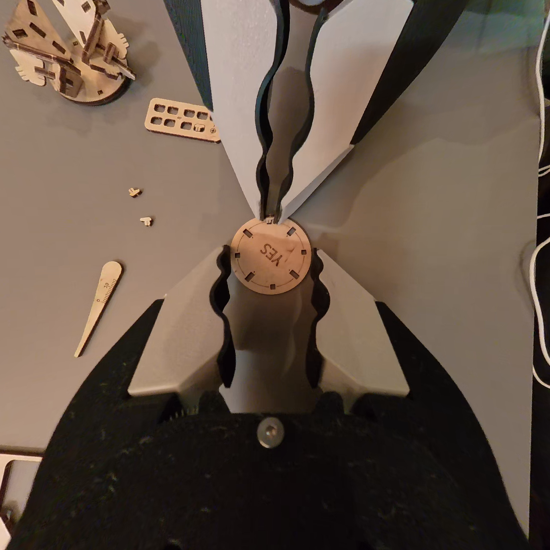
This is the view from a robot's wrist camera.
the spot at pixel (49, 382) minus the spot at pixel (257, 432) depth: 0.087 meters
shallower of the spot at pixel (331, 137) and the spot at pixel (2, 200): the spot at pixel (331, 137)
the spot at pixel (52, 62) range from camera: 0.135 meters
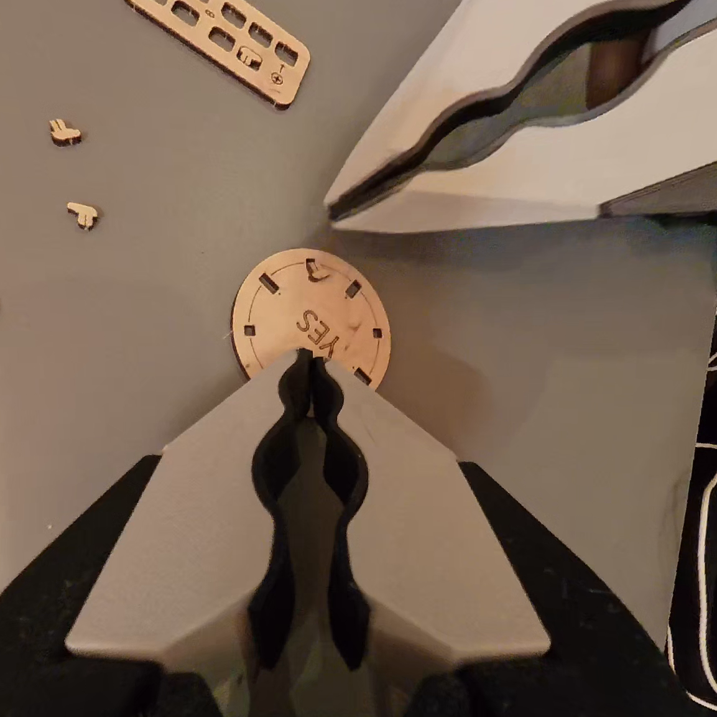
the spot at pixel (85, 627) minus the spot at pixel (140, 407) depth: -0.068 meters
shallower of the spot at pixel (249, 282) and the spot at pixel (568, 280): the spot at pixel (249, 282)
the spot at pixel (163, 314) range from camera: 0.137 meters
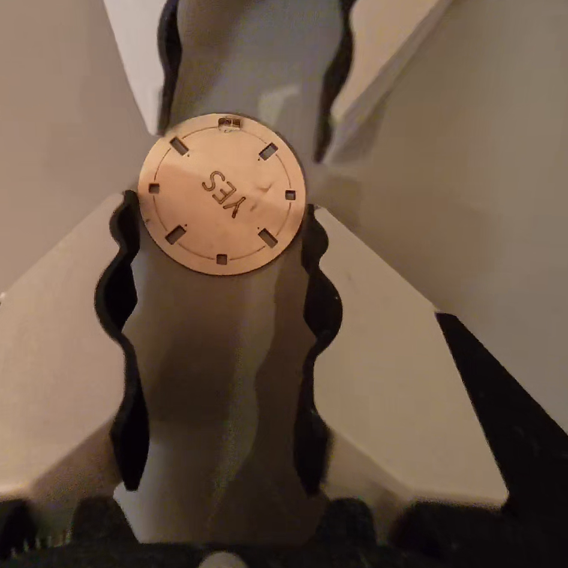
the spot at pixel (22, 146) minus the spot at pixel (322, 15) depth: -0.027 meters
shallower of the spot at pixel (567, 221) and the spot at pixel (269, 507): the spot at pixel (269, 507)
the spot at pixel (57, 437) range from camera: 0.067 meters
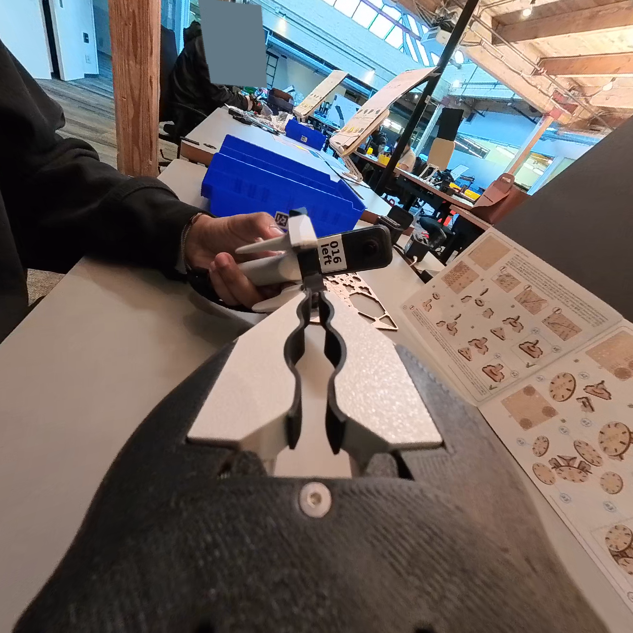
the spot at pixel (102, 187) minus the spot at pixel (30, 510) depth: 0.136 meters
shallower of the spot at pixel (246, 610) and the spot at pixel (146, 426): the spot at pixel (246, 610)
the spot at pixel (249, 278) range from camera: 0.248 meters
